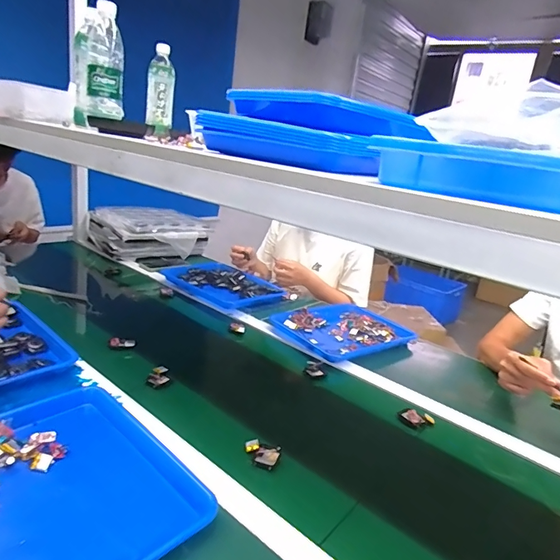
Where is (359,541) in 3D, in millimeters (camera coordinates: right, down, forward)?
(96, 317, 513)

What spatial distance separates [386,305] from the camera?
261.7cm

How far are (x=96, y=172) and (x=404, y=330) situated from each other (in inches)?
41.58

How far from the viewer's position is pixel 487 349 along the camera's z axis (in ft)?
3.417

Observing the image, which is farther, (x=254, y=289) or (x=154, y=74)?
(x=254, y=289)

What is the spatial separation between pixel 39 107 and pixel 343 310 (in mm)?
852

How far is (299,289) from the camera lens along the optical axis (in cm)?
127.6

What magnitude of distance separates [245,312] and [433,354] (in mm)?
475

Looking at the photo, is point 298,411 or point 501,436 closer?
point 501,436

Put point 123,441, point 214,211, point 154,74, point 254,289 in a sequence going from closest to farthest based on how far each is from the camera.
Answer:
point 123,441
point 154,74
point 254,289
point 214,211

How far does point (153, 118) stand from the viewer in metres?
0.999

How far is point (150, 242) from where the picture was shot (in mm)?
1374

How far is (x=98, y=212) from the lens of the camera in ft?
4.748

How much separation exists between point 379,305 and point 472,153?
2335 millimetres

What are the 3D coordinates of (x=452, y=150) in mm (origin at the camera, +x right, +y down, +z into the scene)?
(148, -111, 363)

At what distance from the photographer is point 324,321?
3.534 feet

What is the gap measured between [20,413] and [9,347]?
213 mm

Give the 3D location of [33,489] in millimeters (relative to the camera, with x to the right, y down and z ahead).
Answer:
(-296, 252, 509)

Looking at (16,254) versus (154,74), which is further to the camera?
(16,254)

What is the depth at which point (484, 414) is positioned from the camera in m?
0.904

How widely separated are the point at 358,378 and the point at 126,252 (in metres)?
0.867

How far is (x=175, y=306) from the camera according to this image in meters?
1.157

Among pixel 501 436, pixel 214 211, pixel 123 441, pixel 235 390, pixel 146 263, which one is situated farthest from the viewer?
pixel 214 211
